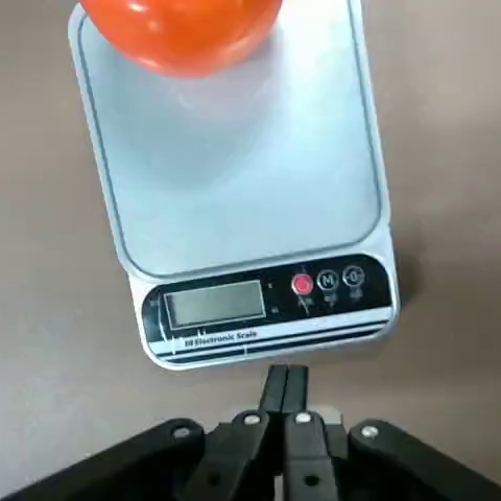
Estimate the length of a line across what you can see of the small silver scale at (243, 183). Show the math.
Physical span ≈ 14.2 cm
Edge pixels: (103, 191), (380, 151)
Span in pixels = √((380 - 103)² + (191 - 151)²) = 280 px
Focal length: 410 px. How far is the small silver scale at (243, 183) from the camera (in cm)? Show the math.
Distance = focal length · physical span / span in pixels = 410 · 14.2 / 280 = 20.8 cm
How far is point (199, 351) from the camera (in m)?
0.230
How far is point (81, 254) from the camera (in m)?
0.243
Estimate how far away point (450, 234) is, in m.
0.248
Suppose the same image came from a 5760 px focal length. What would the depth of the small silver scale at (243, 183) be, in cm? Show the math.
Distance = focal length · physical span / span in pixels = 5760 · 14.2 / 280 = 292.1 cm
